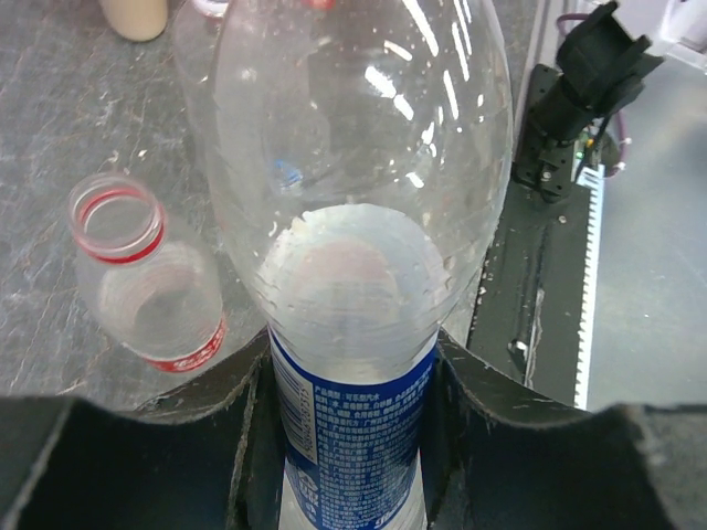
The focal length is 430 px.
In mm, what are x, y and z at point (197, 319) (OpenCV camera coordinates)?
(-89, 29, 235)

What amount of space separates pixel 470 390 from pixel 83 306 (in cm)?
35.8

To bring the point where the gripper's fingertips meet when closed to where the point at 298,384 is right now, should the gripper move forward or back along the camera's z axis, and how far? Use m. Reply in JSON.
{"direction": "back", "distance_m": 0.052}

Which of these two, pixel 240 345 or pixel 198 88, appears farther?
pixel 198 88

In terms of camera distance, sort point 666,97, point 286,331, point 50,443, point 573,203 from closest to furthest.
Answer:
point 50,443 < point 286,331 < point 573,203 < point 666,97

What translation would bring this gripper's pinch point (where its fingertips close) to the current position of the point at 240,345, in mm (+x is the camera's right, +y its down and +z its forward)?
(-99, 47, 214)

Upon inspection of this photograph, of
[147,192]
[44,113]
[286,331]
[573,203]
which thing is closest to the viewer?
[286,331]

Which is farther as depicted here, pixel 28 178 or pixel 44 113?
pixel 44 113

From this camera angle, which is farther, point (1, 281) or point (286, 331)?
point (1, 281)

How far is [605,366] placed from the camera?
0.434 meters

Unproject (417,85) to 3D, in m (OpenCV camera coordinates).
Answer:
(0.011, -0.036, 0.086)

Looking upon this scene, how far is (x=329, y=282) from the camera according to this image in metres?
0.087

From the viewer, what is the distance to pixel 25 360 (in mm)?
323

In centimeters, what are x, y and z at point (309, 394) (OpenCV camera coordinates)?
(-1.1, 2.9, 9.6)

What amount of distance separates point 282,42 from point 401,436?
9.3 cm

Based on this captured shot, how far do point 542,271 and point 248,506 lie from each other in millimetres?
436

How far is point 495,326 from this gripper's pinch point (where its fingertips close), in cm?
30.6

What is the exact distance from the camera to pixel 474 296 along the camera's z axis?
42.9cm

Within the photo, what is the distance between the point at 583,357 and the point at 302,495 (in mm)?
391

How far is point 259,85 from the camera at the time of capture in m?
0.089

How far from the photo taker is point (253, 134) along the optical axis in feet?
0.294

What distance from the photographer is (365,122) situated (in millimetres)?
86

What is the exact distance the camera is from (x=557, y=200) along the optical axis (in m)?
0.492

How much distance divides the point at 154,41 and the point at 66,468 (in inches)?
20.90

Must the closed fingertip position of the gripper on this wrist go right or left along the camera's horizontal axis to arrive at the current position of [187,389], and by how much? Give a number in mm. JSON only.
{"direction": "left", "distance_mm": 32}

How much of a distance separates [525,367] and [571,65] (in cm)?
30.8

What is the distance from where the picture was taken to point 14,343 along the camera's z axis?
326 millimetres
